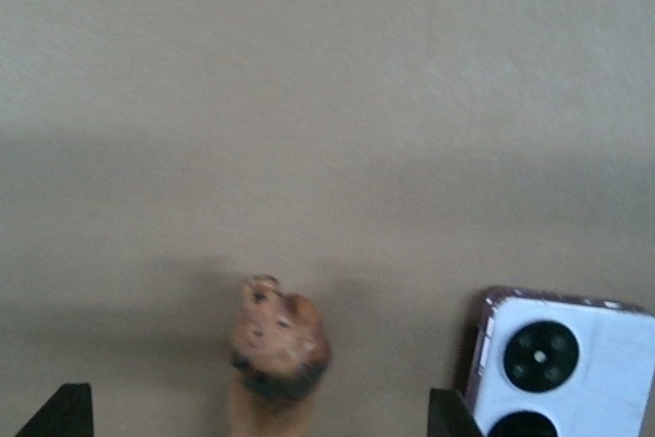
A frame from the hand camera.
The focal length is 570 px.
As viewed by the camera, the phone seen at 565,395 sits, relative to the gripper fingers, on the right.
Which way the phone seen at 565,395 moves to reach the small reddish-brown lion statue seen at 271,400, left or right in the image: left.
